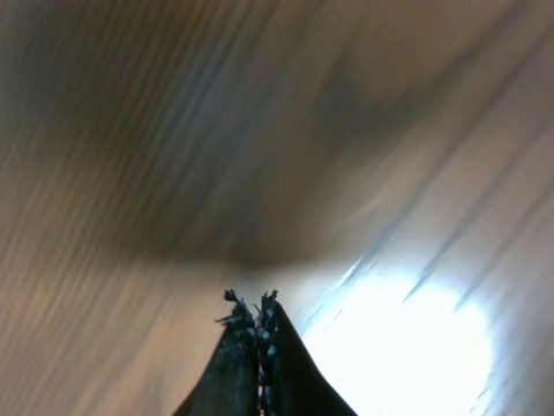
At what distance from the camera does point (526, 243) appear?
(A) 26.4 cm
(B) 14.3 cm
(B)
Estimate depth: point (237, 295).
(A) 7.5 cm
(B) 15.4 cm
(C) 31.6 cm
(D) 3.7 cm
(B)
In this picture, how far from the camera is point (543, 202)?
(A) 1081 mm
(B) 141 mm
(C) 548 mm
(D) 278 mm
(B)
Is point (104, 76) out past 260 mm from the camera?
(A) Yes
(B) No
(B)
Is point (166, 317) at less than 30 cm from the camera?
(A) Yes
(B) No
(A)
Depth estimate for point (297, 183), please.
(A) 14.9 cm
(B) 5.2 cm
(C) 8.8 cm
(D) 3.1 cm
(A)
